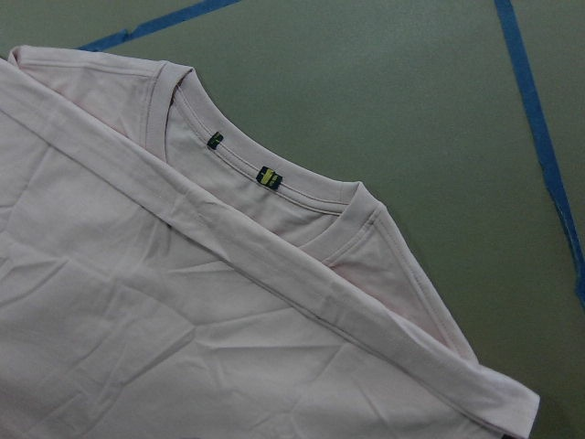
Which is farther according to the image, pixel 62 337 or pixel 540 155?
pixel 62 337

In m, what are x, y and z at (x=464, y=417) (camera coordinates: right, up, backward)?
(0.108, -0.125, -0.265)

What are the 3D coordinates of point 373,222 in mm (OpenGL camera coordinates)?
(54, -3, -285)

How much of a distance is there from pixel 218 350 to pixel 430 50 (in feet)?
0.831

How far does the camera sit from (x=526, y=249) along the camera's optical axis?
0.865ft

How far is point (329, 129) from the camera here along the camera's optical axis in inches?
11.58

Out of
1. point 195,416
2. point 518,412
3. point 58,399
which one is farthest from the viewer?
point 58,399

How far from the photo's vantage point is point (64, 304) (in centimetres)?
33.1

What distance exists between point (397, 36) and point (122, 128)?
21.5 cm

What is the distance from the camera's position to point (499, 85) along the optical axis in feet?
0.892

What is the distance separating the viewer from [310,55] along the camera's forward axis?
300 mm

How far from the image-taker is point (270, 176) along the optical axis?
0.985 ft

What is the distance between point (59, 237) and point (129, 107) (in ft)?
0.383

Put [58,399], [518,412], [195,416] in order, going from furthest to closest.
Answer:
[58,399]
[195,416]
[518,412]

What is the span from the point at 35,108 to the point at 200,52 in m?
0.149

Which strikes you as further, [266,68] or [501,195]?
[266,68]

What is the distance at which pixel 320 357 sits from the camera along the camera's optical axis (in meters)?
0.288

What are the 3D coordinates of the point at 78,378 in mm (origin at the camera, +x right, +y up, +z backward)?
(-166, -123, -324)

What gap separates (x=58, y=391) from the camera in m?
0.327

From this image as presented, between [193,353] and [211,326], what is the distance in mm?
24

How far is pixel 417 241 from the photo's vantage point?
0.913 ft

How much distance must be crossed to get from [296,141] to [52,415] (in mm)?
283

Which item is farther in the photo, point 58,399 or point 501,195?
point 58,399
